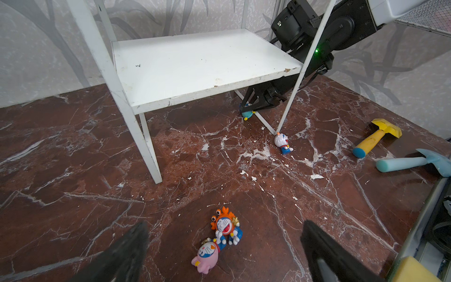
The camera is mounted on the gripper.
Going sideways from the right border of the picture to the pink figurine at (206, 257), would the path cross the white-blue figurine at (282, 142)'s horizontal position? yes
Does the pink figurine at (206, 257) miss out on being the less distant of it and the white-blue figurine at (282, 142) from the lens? no
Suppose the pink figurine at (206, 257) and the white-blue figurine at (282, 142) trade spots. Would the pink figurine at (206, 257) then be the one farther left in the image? no
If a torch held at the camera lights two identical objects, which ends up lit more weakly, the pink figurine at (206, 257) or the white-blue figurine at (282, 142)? the white-blue figurine
